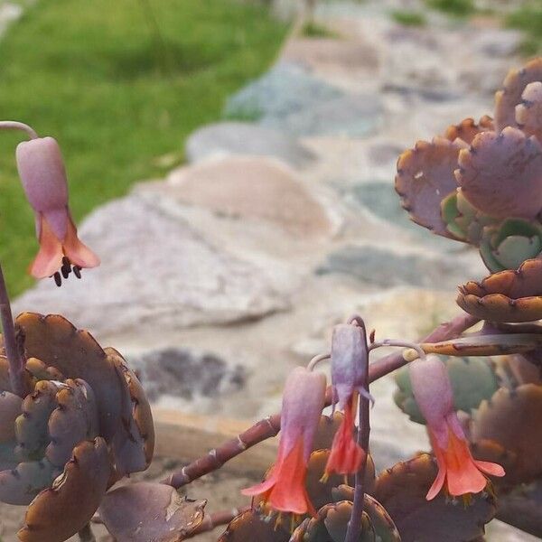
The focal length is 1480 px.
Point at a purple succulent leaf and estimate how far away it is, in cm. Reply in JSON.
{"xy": [75, 361], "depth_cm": 38.8}
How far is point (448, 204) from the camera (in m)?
0.428
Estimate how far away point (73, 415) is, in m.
0.368
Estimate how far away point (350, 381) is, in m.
0.330
